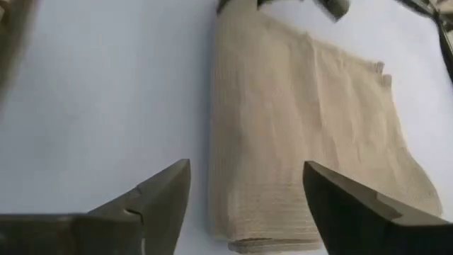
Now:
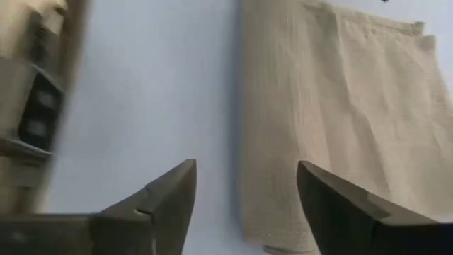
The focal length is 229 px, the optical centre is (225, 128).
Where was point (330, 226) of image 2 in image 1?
on the gripper
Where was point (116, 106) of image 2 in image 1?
[60, 111]
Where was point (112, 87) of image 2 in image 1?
[58, 90]
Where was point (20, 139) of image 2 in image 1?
out of view
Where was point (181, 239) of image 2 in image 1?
on the gripper
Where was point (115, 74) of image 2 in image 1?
[61, 76]
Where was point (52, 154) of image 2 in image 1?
out of view
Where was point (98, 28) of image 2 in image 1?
[45, 26]
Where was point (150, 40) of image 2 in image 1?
[106, 44]
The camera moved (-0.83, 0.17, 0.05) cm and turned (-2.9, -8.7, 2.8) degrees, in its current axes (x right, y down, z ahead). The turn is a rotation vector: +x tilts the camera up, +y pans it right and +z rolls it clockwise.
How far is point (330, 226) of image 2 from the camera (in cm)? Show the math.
In image 1: it moves with the camera, so can't triangulate
Estimated depth ≈ 7.7 cm
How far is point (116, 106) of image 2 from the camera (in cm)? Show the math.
In image 1: (60, 111)
Lens distortion: small
Without the rotation = (60, 111) rotated by (2.9, 8.7, -2.8) degrees = (107, 108)
Shift in x = 107 - 116 = -9 px, too small to triangulate
Estimated depth ≈ 17.4 cm
